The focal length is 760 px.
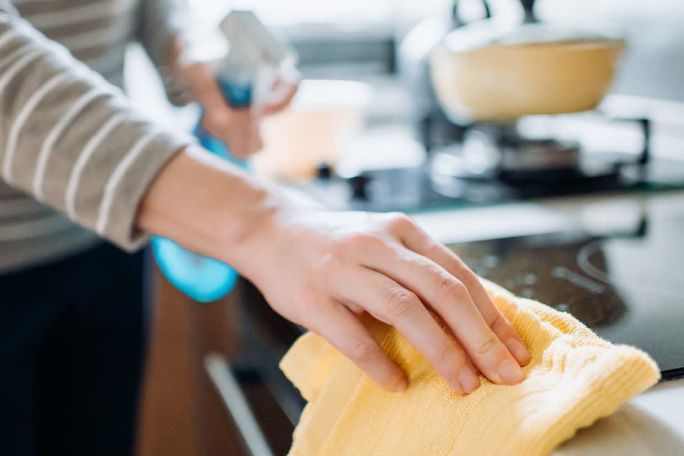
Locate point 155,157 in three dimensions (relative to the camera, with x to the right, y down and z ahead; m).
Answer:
(-0.10, -0.04, 0.42)

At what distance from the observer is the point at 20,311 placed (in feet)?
2.28

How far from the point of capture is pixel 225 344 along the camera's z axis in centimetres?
115

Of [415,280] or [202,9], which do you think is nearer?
[415,280]

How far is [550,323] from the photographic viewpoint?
0.40 meters

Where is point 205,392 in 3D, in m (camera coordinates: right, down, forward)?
(-0.21, 0.25, 1.17)

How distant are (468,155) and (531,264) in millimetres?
448

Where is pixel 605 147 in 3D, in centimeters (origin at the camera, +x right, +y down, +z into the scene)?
(40, -12, 116)

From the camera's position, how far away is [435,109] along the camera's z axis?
3.44 feet

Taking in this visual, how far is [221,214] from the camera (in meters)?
0.41

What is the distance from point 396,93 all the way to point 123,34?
0.80 m

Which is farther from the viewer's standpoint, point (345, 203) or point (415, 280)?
point (345, 203)

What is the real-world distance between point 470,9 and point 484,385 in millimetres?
1277

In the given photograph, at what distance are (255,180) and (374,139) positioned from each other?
932mm

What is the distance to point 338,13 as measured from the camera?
5.03ft

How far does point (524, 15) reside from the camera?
888mm

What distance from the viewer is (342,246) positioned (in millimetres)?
381

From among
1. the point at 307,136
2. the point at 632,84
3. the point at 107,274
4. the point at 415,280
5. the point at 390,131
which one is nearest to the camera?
the point at 415,280

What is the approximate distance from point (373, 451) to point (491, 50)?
0.53 metres

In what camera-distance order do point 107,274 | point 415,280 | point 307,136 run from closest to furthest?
point 415,280 < point 107,274 < point 307,136

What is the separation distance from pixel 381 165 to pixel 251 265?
66cm

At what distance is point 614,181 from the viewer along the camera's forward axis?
0.88 metres

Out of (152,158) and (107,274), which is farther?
(107,274)
